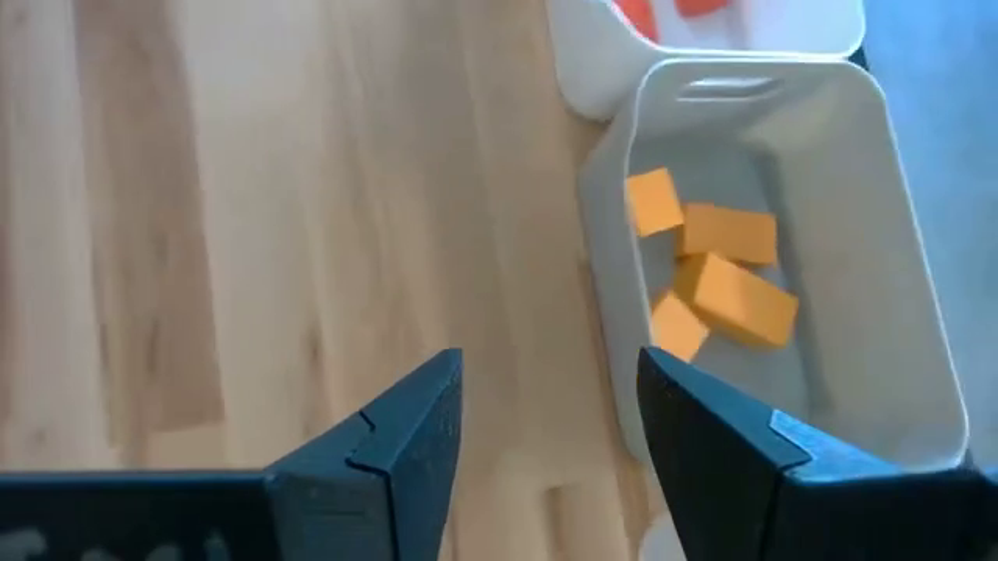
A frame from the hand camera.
- end effector lateral offset to the orange-yellow bar block at 743,306: Right: 4.4 in.
- the orange-yellow bar block at 743,306 distance along gripper axis: 5.7 in.
